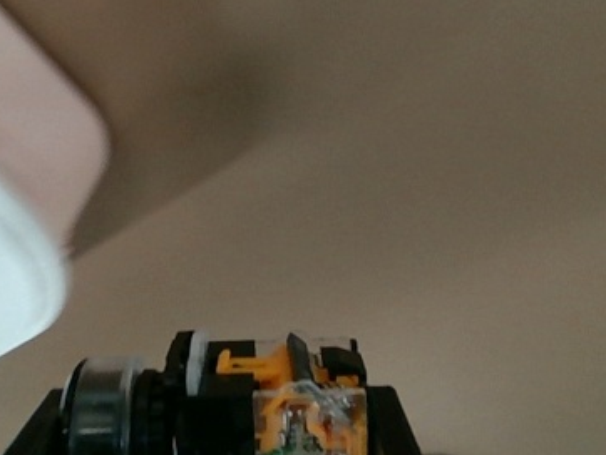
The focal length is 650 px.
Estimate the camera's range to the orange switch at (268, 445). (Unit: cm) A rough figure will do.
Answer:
It's about 14 centimeters away.
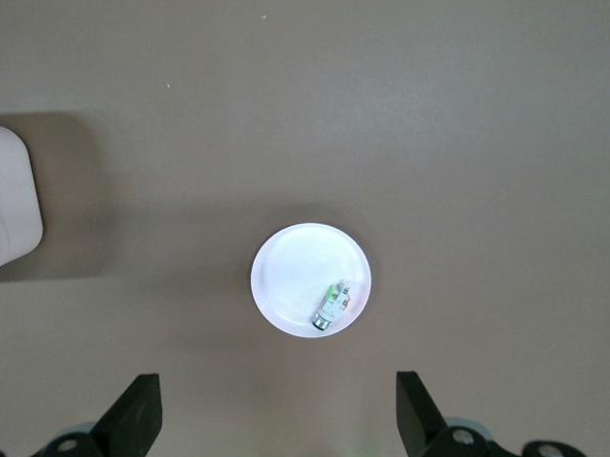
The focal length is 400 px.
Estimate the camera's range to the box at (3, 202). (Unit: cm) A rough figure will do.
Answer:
It's about 52 centimeters away.
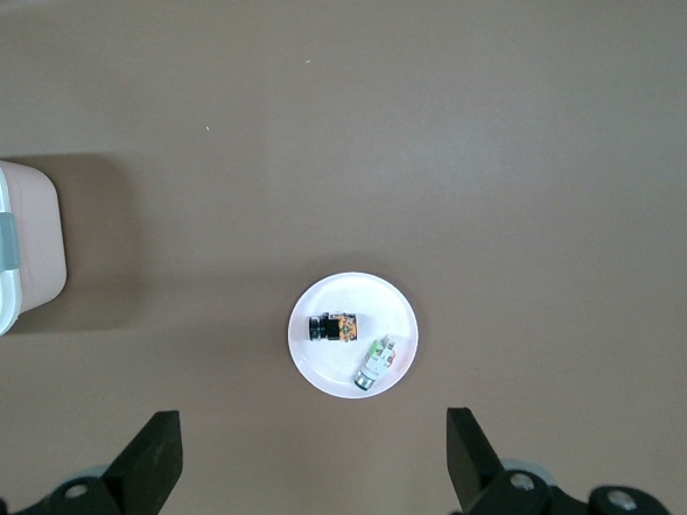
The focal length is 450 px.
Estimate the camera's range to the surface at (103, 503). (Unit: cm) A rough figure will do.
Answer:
It's about 10 centimeters away.
